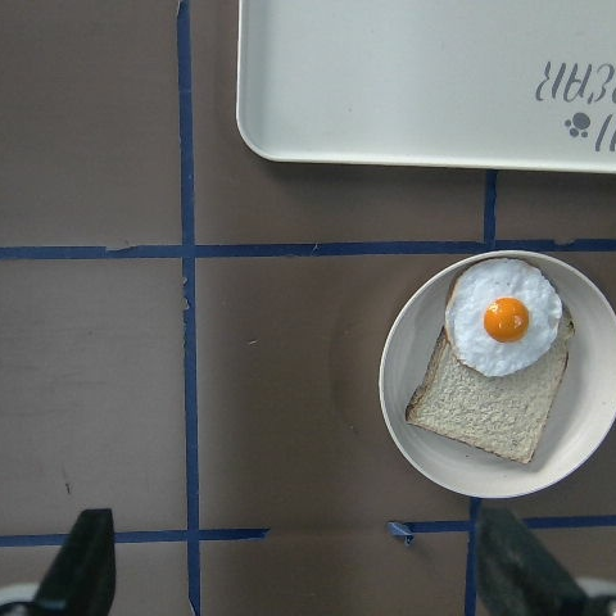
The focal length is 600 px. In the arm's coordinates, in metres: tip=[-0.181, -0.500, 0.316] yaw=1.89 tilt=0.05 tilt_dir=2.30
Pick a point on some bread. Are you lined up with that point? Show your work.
Bread: at (494, 413)
Spot straight below the gripper: (243, 345)
Error right in the image: about 0.199 m
Error up in the image: about -0.057 m
Image right, in the arm's axes = (cos(yaw), sin(yaw)) = (cos(1.89), sin(1.89)) = (-0.314, 0.949)
Image up, in the arm's axes = (-sin(yaw), cos(yaw)) = (-0.949, -0.314)
Move = error right * image right + error up * image up = 0.199 * (-0.314, 0.949) + (-0.057) * (-0.949, -0.314) = (-0.008, 0.207) m
Goal = tip + move = (-0.181, -0.500) + (-0.008, 0.207) = (-0.189, -0.293) m
Distance to move = sqrt((-0.008)^2 + 0.207^2) = 0.207 m
Lined up (within 0.02 m)? 0.207 >= 0.02, so no
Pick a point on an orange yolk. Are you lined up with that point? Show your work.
Orange yolk: at (506, 315)
Spot straight below the gripper: (243, 345)
Error right in the image: about 0.197 m
Error up in the image: about 0.023 m
Image right, in the arm's axes = (cos(yaw), sin(yaw)) = (cos(1.89), sin(1.89)) = (-0.314, 0.949)
Image up, in the arm's axes = (-sin(yaw), cos(yaw)) = (-0.949, -0.314)
Move = error right * image right + error up * image up = 0.197 * (-0.314, 0.949) + 0.023 * (-0.949, -0.314) = (-0.084, 0.180) m
Goal = tip + move = (-0.181, -0.500) + (-0.084, 0.180) = (-0.265, -0.320) m
Distance to move = sqrt((-0.084)^2 + 0.180^2) = 0.199 m
Lined up (within 0.02 m)? 0.199 >= 0.02, so no
